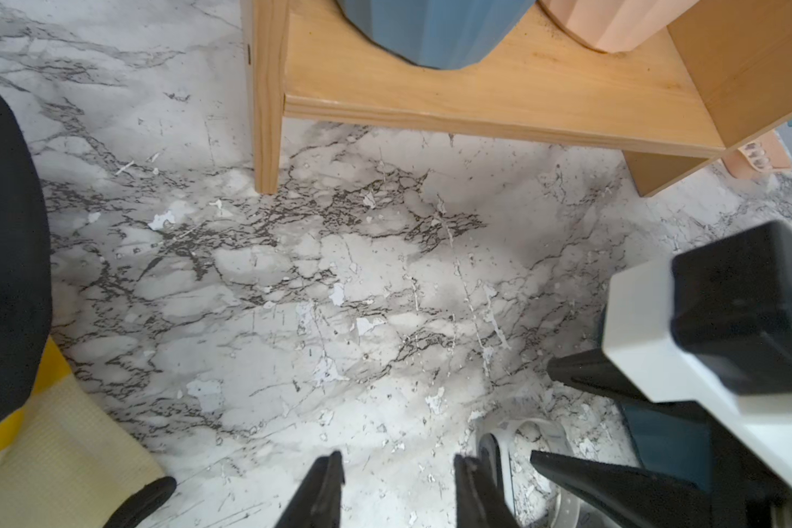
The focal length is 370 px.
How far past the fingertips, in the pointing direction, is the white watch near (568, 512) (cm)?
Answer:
7.4 cm
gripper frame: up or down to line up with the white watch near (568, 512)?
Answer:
Down
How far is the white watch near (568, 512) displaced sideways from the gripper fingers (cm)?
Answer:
Right by 10.6 cm
